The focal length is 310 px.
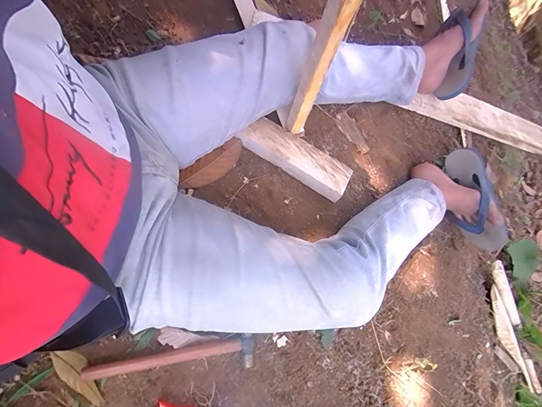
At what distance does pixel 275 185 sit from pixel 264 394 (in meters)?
0.359

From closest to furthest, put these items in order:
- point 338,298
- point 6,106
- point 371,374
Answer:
point 6,106 → point 338,298 → point 371,374

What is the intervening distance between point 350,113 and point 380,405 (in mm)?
590

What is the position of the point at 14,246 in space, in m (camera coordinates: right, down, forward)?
(-0.191, 0.032, 0.231)

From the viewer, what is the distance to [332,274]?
416 millimetres

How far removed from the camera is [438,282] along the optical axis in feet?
2.430

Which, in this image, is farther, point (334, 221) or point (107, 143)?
point (334, 221)

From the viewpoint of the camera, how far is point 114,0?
623 millimetres

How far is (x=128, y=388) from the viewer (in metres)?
0.461

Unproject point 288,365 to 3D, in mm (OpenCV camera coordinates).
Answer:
(30, 276, 526)

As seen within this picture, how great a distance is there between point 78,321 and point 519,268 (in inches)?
65.23

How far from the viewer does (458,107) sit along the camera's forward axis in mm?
817

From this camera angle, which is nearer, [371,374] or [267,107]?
[267,107]

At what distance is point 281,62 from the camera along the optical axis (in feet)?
1.578

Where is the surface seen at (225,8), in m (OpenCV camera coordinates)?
(-0.105, -0.452, 0.719)

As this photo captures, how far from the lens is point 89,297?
315 mm

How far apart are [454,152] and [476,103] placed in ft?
0.742

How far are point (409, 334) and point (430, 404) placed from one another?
17.5cm

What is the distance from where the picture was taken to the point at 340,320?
414mm

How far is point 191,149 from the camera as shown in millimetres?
473

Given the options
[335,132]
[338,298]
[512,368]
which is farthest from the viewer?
[512,368]

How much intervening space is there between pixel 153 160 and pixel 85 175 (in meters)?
0.114

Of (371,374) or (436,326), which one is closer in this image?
(371,374)
